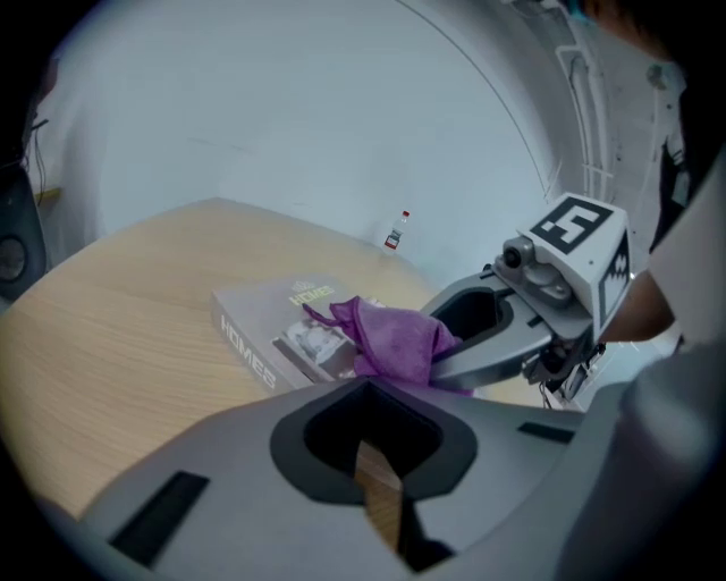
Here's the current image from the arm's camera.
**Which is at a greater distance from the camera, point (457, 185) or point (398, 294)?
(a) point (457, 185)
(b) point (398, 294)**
(a) point (457, 185)

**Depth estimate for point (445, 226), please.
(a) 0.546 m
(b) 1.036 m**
(b) 1.036 m

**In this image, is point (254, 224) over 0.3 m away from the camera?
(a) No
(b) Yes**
(b) Yes

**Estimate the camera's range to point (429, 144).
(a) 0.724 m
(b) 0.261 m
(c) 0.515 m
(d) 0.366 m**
(a) 0.724 m

